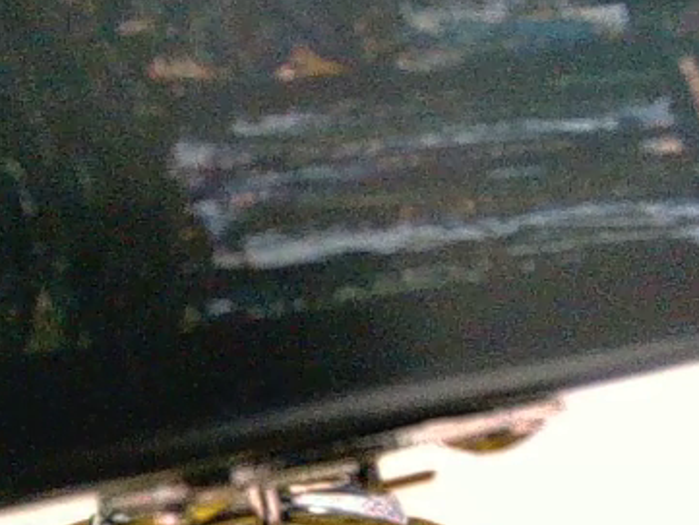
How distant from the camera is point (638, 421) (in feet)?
1.53

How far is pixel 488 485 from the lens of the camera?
0.43m

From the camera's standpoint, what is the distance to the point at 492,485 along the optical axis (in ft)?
1.42

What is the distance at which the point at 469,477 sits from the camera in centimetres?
41.9

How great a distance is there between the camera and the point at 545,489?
464 millimetres

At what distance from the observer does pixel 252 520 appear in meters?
0.08

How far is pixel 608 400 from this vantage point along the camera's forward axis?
437mm

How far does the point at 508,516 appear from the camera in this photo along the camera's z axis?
46.3 centimetres

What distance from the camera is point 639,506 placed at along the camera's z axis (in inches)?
21.17
